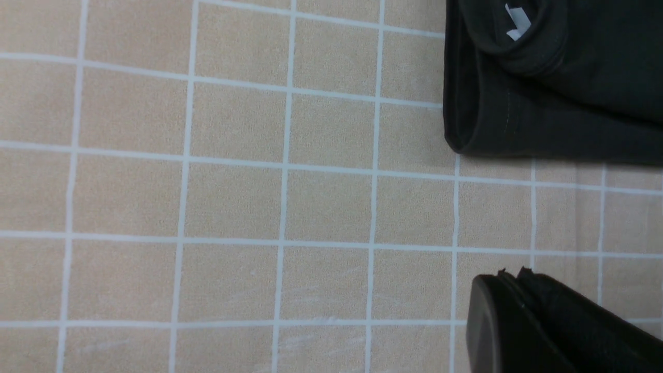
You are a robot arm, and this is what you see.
Comparing how far pixel <132, 182> and pixel <451, 287> are from the camera, the nearer is pixel <132, 182>.
The depth of pixel <574, 277> minus the depth of pixel <515, 104> comes out to 47mm.
Of pixel <327, 66> and pixel <25, 183>, the one in front from the camera's view is pixel <25, 183>.
